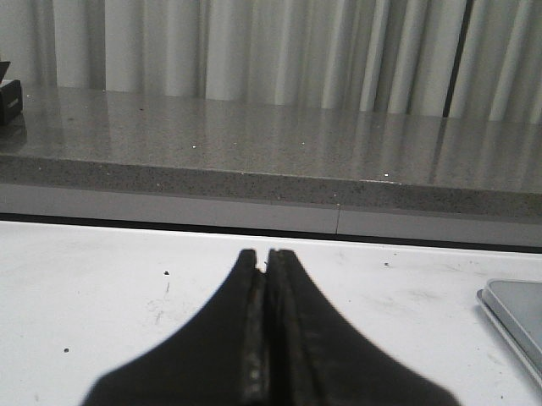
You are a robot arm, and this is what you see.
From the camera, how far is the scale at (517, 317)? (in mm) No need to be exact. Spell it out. three hundred ninety-seven millimetres
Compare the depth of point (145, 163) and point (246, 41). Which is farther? point (246, 41)
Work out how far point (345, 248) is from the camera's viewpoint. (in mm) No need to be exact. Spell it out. five hundred eighty-five millimetres
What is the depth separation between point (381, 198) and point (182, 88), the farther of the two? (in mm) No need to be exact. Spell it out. four hundred sixty-nine millimetres
